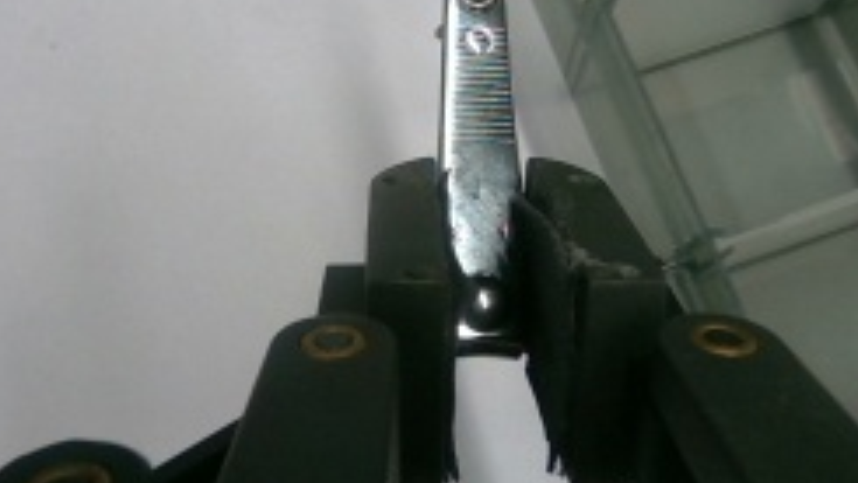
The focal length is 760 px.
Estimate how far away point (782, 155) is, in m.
0.17
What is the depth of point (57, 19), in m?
0.18
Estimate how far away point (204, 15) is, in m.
0.18
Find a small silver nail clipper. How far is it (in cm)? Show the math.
Pixel: (478, 113)
Edge pixels: (439, 161), (516, 161)
Size in the image = 516 - 439 = 77 px
Actual size ≈ 1.1 cm
Distance = focal length · actual size / size in the image = 760 · 1.1 / 77 = 10.9 cm
